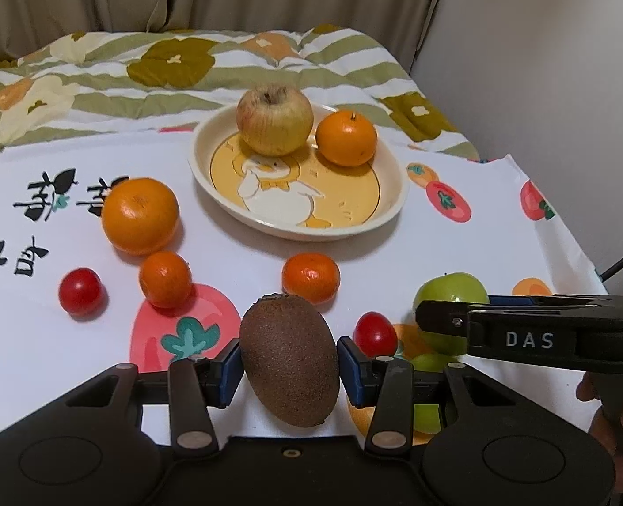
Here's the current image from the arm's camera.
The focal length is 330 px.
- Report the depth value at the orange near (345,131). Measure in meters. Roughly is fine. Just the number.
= 0.30
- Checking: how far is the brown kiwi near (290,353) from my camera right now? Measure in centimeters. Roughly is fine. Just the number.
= 13
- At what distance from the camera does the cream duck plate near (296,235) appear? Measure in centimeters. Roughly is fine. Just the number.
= 24
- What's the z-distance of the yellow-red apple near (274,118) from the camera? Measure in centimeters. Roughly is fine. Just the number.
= 27
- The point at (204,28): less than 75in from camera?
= yes
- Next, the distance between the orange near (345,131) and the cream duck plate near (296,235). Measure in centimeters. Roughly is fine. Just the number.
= 13
